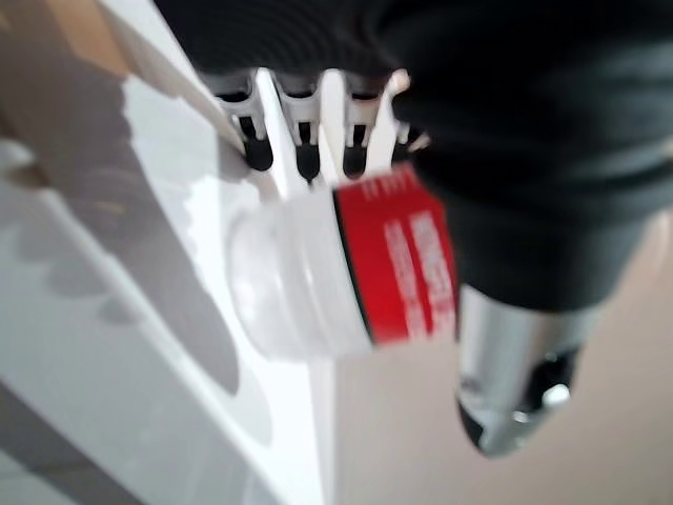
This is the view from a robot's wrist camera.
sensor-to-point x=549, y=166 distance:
49 millimetres
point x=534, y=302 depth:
64 millimetres
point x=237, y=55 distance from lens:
70 millimetres
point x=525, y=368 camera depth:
75 millimetres
